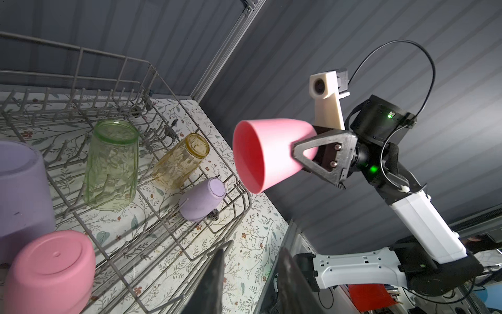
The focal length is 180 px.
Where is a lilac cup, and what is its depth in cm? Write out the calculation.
Position in the image: (201, 198)
Edge pixels: (182, 214), (223, 184)
Apparent size = sqrt((223 - 182)^2 + (214 - 184)^2) = 51 px
True size: about 11.9 cm
Distance = focal length * true size / apparent size = 180 * 11.9 / 51 = 42.0 cm
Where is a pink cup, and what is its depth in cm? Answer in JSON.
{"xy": [263, 139], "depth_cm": 19.1}
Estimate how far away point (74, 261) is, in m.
0.195
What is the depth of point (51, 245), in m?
0.194
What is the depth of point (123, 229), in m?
0.364
